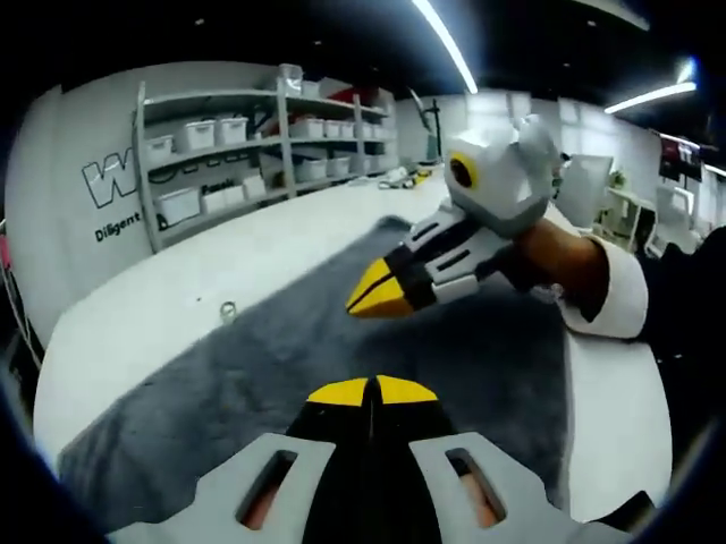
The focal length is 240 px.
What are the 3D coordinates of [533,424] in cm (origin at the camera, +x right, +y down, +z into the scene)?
(9.4, 8.6, 8.9)

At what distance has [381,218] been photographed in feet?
1.35

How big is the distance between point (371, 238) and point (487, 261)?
0.23m

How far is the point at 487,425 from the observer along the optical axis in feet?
0.33

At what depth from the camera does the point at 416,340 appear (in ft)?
0.60

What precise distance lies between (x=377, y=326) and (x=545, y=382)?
147 millimetres

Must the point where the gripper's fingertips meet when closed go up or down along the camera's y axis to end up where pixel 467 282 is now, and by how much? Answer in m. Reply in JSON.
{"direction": "up", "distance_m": 0.043}

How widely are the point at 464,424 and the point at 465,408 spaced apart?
11 mm

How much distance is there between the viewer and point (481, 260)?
0.14m

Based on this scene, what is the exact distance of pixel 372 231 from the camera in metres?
0.38

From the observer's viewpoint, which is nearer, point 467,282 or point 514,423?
point 514,423

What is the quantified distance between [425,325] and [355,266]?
14.1 centimetres

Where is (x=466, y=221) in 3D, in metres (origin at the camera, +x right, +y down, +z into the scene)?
(0.072, -0.036, 0.160)

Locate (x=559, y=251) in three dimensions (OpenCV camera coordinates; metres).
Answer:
(0.144, -0.015, 0.135)

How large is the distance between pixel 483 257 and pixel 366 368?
11.7 cm

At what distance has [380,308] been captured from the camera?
0.17 m

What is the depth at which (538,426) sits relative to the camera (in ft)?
0.28

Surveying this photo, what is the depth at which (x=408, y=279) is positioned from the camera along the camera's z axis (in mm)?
164

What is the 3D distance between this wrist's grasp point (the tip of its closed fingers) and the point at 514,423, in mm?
97

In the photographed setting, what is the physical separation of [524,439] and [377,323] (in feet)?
0.52

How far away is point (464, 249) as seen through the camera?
15.1 cm
